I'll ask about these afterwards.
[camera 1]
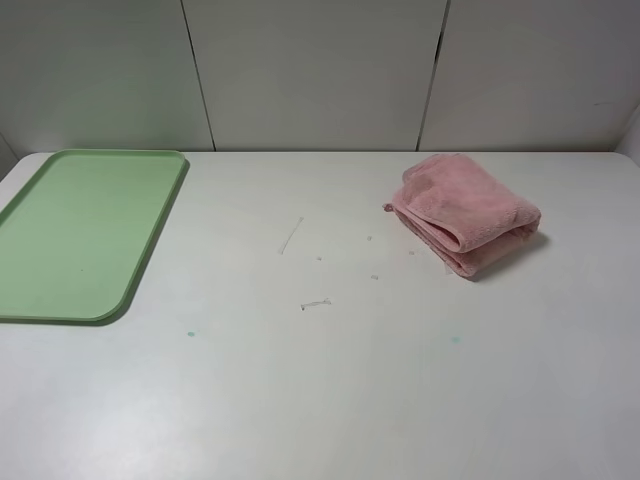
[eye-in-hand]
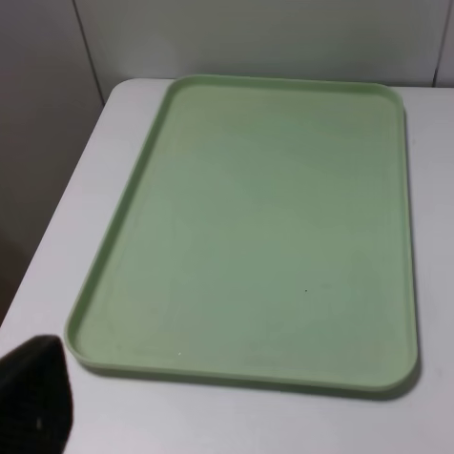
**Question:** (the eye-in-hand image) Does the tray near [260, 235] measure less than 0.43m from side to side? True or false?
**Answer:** true

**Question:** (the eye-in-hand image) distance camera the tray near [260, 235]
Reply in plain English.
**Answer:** The distance between the lens and the tray near [260, 235] is 0.523m.

